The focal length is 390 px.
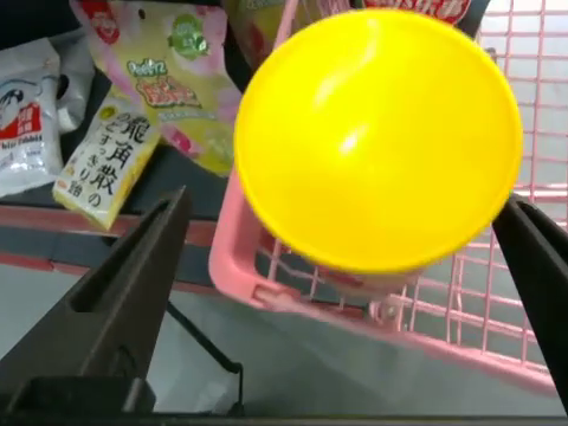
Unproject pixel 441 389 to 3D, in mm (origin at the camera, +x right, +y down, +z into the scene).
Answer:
(318, 356, 758)

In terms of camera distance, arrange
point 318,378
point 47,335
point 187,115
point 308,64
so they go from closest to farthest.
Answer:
point 47,335 < point 308,64 < point 187,115 < point 318,378

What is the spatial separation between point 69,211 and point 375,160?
0.551 m

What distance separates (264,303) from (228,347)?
828 mm

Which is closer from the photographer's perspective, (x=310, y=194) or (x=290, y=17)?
(x=310, y=194)

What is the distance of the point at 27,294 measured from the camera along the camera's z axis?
1159 mm

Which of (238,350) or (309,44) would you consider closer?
(309,44)

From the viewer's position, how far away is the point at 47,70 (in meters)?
0.578

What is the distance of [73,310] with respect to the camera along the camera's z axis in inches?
3.06

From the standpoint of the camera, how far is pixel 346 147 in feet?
0.296

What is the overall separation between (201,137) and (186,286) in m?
0.591

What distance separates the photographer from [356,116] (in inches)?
3.57

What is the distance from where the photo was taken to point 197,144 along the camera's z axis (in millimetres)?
418

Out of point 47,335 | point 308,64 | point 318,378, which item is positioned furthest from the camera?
point 318,378

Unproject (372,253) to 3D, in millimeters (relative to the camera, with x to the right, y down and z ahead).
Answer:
(19, 9, 84)

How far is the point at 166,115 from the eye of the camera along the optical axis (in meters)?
0.396

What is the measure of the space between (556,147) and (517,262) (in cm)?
98.5

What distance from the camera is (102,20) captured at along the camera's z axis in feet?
1.141

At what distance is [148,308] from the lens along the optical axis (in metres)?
0.091

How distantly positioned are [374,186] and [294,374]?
2.868 feet

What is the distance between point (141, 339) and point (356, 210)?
0.056 metres

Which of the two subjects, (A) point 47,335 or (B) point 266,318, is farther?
(B) point 266,318

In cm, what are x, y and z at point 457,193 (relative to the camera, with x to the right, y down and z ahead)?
(3.7, -0.4, 8.1)
